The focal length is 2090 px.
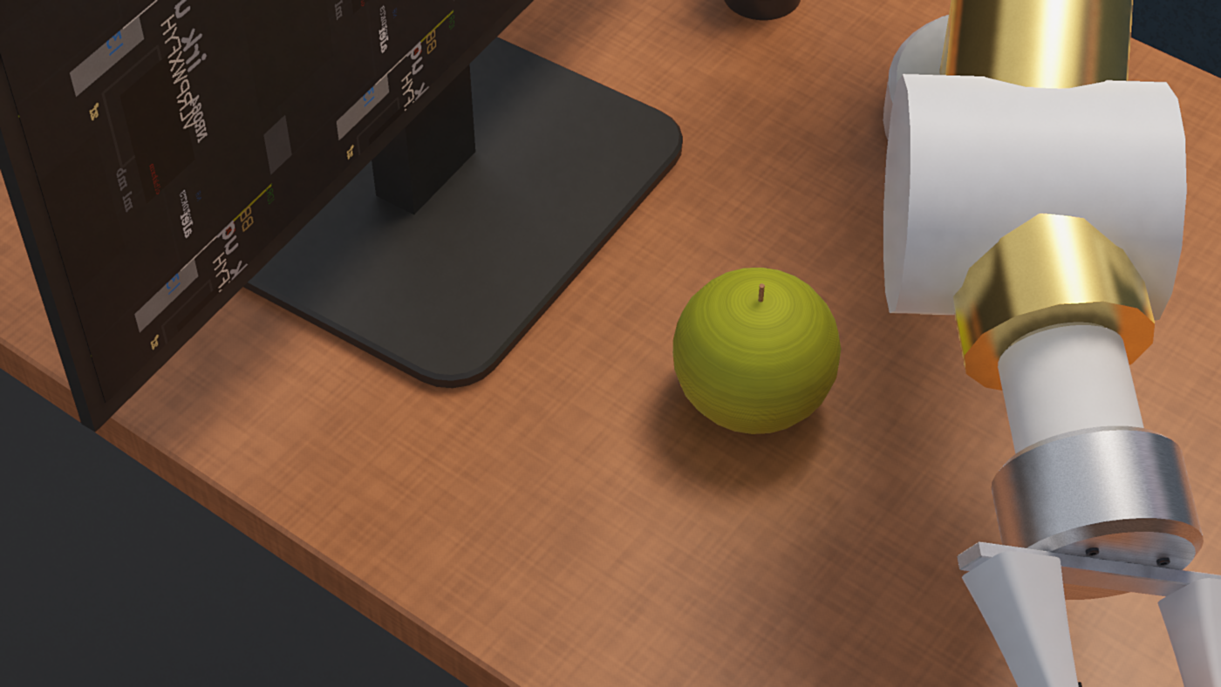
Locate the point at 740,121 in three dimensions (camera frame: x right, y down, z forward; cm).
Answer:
(7.1, -12.2, 114.4)

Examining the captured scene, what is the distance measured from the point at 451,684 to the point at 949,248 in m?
1.259

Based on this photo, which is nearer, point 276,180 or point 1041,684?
point 1041,684

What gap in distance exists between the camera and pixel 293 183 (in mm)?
949

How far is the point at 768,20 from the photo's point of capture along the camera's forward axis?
1.197 m

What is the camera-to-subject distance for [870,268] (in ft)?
3.529

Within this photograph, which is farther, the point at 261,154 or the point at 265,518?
the point at 265,518

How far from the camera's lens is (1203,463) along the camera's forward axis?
997 mm

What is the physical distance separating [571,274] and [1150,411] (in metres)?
0.295

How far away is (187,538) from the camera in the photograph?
6.865 feet

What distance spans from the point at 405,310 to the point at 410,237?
5.0 centimetres

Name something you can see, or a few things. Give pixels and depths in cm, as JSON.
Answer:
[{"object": "monitor", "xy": [264, 134], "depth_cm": 91.0}]

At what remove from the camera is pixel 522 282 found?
1.056 metres

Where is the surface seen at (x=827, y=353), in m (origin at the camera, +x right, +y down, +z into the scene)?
(0.101, 0.005, 0.969)

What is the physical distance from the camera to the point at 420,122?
1049 mm

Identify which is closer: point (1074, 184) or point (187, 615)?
point (1074, 184)

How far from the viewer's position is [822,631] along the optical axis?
937mm

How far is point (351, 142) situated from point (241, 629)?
44.70 inches
